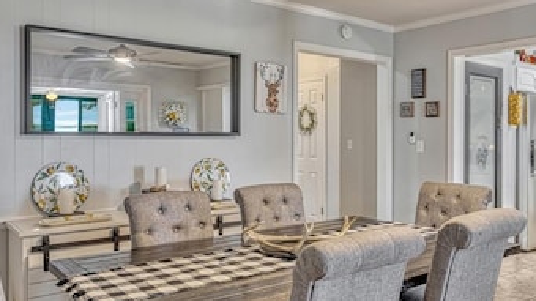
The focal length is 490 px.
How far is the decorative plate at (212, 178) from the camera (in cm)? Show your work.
Endpoints: (210, 157), (210, 199)
True size ≈ 32.0 cm
Size in the image = 199 - 157 = 42 px
Distance = focal length * true size / size in the image = 490 * 32.0 / 42 = 373.3 cm
